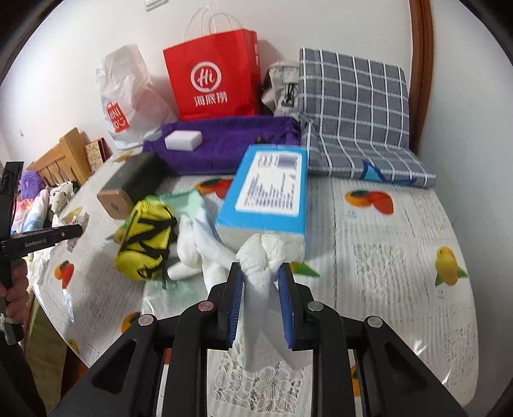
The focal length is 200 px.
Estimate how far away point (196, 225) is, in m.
0.21
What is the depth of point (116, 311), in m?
0.18
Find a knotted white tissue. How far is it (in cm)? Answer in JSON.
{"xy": [260, 257], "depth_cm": 12.1}
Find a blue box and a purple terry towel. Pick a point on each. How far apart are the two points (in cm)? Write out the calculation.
Blue box: pixel (266, 197), depth ≈ 20.4 cm
Purple terry towel: pixel (227, 136), depth ≈ 44.1 cm
Gap across the image ≈ 19.4 cm
Depth gap = 44.1 - 20.4 = 23.7 cm
Total distance = √(gap across the image² + depth gap²) = √(19.4² + 23.7²) = 30.6 cm
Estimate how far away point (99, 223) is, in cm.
28.8
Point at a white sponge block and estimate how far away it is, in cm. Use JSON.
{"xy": [180, 139], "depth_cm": 40.1}
